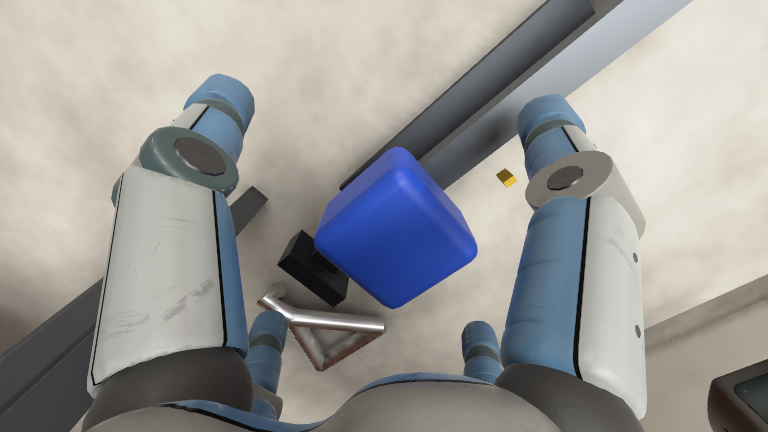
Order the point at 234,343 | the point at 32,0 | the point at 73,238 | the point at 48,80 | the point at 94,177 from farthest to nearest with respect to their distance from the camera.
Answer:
the point at 73,238 → the point at 94,177 → the point at 48,80 → the point at 32,0 → the point at 234,343

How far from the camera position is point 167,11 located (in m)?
0.175

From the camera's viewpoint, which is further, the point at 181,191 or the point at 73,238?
the point at 73,238

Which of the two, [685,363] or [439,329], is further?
[685,363]

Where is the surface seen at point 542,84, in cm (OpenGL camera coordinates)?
(7.7, 6.4, -14.2)

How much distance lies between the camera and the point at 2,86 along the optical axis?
19.6 cm

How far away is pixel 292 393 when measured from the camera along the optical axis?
357 mm

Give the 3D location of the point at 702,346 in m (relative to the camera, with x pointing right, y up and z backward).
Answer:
(1.526, -0.625, -1.388)

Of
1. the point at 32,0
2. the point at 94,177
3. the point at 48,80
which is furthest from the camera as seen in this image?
the point at 94,177

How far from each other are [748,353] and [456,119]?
2008 mm

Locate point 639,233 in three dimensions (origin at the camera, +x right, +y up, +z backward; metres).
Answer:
(0.063, -0.004, -0.071)

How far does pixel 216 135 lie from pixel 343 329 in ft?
0.757

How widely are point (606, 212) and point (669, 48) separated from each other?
208 mm

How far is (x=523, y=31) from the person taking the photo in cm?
17.2

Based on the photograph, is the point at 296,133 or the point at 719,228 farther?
the point at 719,228

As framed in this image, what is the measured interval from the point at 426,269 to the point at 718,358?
6.635 ft

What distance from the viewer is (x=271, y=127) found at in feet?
0.679

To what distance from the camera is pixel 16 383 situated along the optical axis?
184 mm

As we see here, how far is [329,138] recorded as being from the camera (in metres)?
0.210

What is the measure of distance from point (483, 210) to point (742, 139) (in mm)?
186

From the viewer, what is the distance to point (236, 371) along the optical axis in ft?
0.161

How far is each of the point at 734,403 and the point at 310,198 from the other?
1.670ft

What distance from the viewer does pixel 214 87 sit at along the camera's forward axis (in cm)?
10.4
